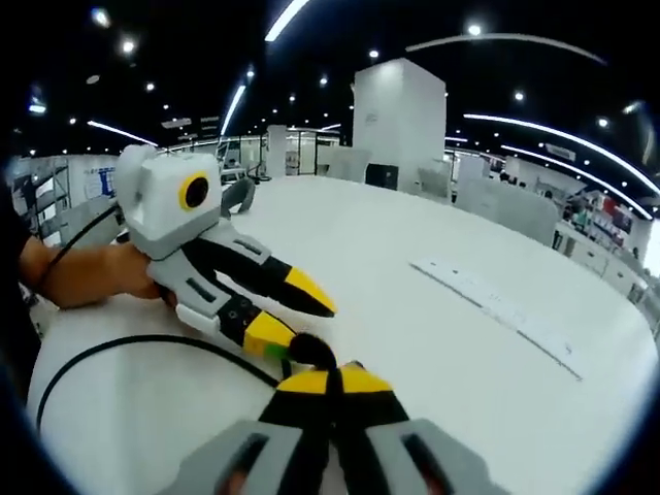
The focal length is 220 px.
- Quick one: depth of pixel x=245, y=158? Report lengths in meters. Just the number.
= 5.503
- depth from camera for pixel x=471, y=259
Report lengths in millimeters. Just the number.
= 327
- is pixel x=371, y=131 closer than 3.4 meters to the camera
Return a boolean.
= true
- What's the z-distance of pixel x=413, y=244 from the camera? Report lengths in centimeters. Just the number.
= 37.1
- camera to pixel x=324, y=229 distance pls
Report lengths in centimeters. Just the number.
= 42.4
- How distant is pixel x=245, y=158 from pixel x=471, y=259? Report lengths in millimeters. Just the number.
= 6617
